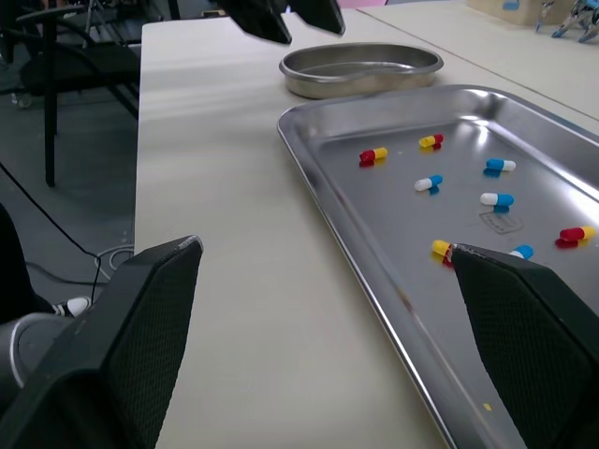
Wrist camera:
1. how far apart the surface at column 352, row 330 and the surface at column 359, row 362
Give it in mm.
15mm.
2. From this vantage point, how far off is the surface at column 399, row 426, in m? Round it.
0.13m.
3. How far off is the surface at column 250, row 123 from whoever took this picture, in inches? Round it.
13in.
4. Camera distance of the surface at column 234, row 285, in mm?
182mm.
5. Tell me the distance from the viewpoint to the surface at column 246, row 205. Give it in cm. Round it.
23cm.
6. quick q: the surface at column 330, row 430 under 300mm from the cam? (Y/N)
Y.
